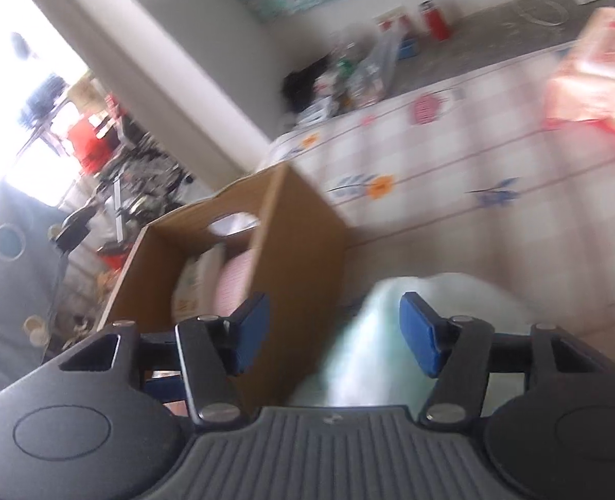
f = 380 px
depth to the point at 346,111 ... 172.3 cm.
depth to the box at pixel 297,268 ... 36.6 cm.
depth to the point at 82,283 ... 243.0 cm.
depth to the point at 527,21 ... 120.3 cm.
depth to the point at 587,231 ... 27.4 cm.
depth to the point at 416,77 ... 151.4 cm.
